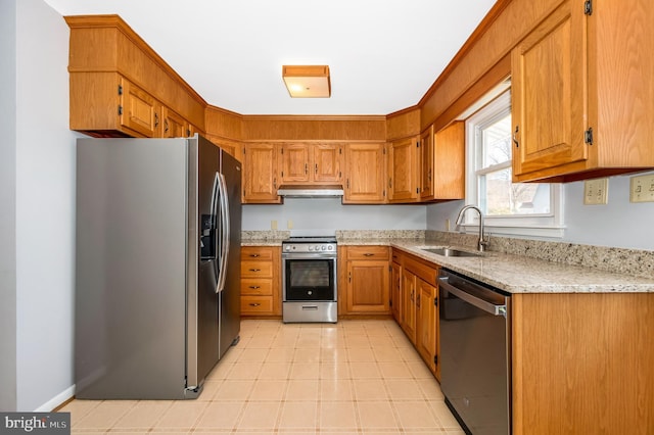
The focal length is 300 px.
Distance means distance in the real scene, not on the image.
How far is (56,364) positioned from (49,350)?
11cm

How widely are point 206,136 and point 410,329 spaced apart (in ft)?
9.54

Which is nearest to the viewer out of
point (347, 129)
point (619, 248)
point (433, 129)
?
point (619, 248)

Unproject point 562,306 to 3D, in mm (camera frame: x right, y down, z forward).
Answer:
(902, 343, 1144)

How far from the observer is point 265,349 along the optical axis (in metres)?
2.66

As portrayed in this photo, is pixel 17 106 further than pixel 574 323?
Yes

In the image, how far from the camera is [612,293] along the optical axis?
1121 mm

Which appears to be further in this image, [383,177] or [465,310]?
[383,177]

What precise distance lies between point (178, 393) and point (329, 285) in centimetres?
176

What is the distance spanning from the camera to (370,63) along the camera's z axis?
2.39 meters

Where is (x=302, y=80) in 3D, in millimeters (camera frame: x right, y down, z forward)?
(-200, -1142, 2480)

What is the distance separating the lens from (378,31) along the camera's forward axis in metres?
1.98

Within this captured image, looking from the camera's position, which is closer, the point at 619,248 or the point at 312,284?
the point at 619,248

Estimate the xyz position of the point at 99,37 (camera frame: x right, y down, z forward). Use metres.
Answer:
(-1.47, -1.17, 1.93)

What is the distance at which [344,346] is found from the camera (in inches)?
107

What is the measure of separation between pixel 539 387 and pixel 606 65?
4.04 ft

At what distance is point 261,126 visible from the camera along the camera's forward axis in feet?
11.8

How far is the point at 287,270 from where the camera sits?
333cm

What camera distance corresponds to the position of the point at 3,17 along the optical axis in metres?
1.57

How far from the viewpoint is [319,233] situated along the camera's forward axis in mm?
3924

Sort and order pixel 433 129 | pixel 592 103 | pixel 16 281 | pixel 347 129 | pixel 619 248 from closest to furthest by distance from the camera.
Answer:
pixel 592 103
pixel 619 248
pixel 16 281
pixel 433 129
pixel 347 129

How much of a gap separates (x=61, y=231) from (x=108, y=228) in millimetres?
259

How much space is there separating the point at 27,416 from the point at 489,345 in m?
2.39
